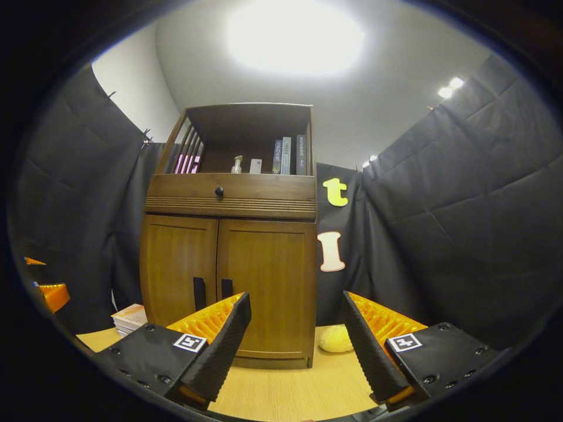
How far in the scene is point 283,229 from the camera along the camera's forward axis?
0.52 metres

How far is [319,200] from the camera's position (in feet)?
4.69

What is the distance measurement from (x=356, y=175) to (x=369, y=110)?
91.0cm

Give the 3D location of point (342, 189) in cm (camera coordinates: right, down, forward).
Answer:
(50.4, -20.9, 149.8)

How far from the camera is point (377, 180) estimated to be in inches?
48.35

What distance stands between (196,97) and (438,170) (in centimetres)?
233.7

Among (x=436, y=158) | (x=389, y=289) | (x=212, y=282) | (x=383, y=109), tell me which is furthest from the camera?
(x=383, y=109)

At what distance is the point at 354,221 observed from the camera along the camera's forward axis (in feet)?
4.46

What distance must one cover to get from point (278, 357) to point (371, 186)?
134.9cm

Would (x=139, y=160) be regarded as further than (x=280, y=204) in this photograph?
Yes

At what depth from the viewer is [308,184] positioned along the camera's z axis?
22.52 inches

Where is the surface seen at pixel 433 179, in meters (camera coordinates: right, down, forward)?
(0.719, -0.178, 0.683)

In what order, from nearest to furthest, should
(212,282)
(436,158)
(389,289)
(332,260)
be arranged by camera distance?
(212,282), (436,158), (389,289), (332,260)

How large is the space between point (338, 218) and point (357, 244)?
265 millimetres

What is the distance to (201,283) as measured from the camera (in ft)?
1.44

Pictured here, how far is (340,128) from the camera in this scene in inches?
73.24

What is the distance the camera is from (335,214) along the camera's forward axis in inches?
54.38

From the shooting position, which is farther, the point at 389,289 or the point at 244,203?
the point at 389,289

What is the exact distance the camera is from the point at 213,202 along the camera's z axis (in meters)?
0.54

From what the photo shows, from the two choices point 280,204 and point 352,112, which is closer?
point 280,204

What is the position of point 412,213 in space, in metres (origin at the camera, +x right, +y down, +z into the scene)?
(0.684, 0.012, 0.823)

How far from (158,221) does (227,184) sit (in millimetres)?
263

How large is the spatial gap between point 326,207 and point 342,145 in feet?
2.96
